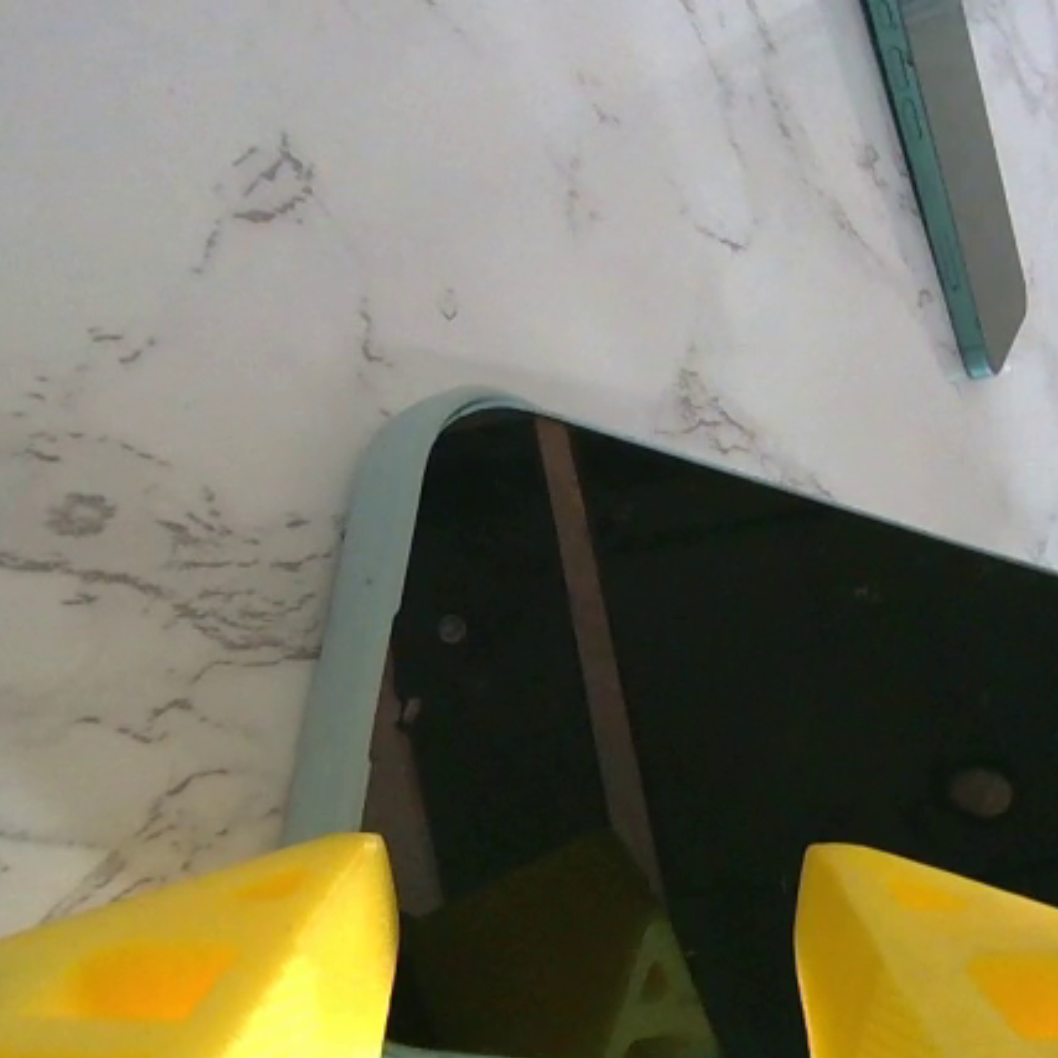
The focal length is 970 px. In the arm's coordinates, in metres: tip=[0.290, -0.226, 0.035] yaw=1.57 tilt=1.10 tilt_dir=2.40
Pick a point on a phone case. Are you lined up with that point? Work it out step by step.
Phone case: at (330, 670)
Spot straight below the gripper: (511, 884)
Offset right in the picture ≈ -0.015 m
Offset up in the picture ≈ 0.022 m
Picture right, in the arm's axes = (cos(yaw), sin(yaw)) = (cos(1.57), sin(1.57)) = (0.001, 1.000)
Picture up, in the arm's axes = (-sin(yaw), cos(yaw)) = (-1.000, 0.001)
Move = offset right × picture right + offset up × picture up = -0.015 × (0.001, 1.000) + 0.022 × (-1.000, 0.001) = (-0.022, -0.015) m
Goal = tip + move = (0.290, -0.226) + (-0.022, -0.015) = (0.268, -0.241) m
Distance to move = √((-0.022)² + (-0.015)²) = 0.027 m
Lined up (within 0.02 m)? 0.027 ≥ 0.02, so no
